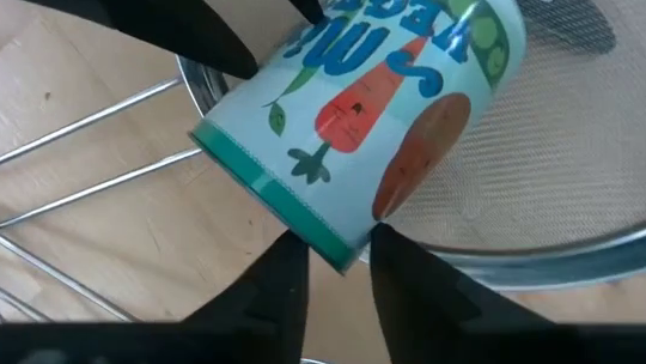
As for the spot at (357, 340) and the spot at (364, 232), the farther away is the spot at (357, 340).
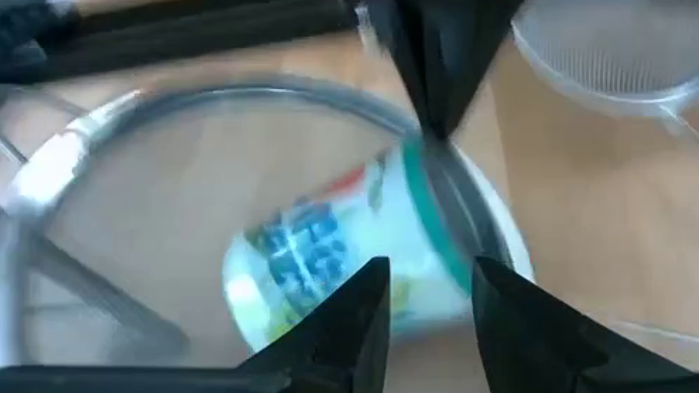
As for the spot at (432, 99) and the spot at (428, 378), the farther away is the spot at (428, 378).
